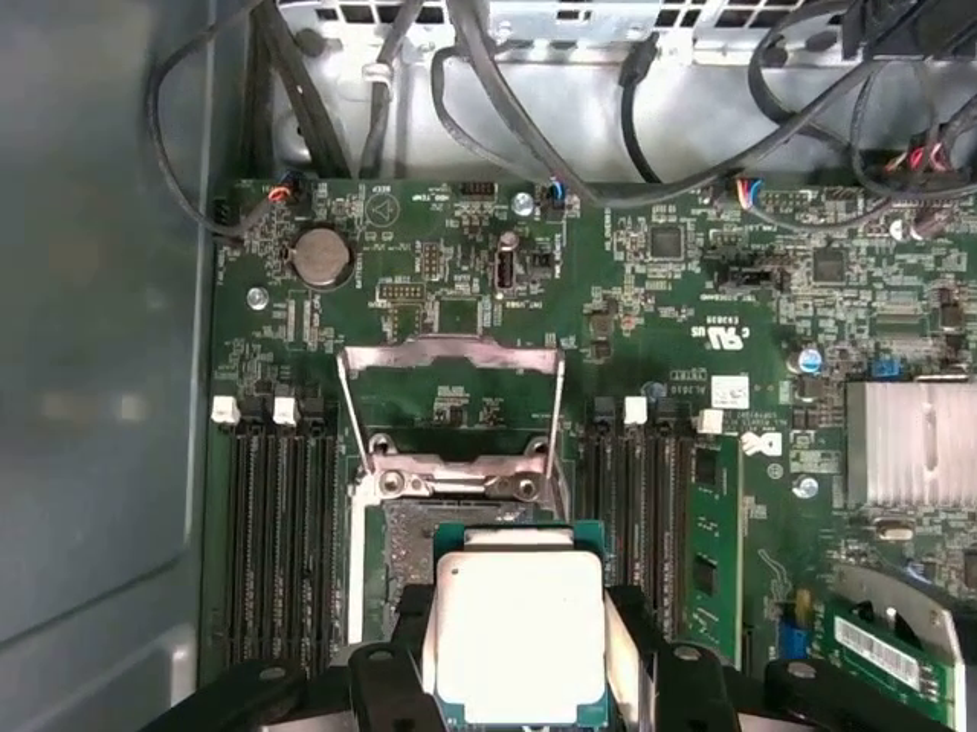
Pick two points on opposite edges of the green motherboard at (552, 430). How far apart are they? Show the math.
True size ≈ 22.4 cm
Endpoints: (209, 430), (846, 430)
Size in the image = 846 - 209 = 637 px
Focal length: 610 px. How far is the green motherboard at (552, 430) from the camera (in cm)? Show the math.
Distance = focal length * true size / size in the image = 610 * 22.4 / 637 = 21.5 cm
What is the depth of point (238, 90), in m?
0.23
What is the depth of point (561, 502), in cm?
20.8
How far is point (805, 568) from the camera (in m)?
0.21
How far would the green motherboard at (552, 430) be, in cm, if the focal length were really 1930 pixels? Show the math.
Distance = focal length * true size / size in the image = 1930 * 22.4 / 637 = 67.9 cm
